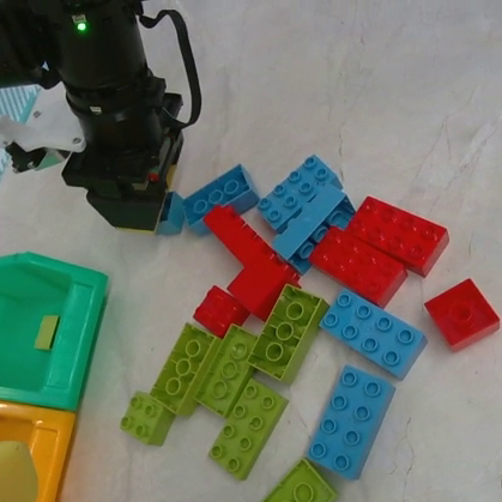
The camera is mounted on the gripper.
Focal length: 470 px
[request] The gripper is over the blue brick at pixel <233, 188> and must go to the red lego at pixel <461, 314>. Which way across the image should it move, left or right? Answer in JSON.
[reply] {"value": "right"}
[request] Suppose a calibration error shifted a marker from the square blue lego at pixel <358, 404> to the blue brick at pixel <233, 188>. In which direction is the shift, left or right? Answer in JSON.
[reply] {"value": "left"}
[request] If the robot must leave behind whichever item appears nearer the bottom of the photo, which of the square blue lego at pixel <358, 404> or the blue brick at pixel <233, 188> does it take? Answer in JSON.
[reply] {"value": "the blue brick"}
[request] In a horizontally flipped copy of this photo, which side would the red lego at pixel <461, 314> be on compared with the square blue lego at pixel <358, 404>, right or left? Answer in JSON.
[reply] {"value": "left"}
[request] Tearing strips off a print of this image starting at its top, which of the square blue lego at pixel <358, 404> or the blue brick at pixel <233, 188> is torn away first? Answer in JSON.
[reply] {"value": "the blue brick"}
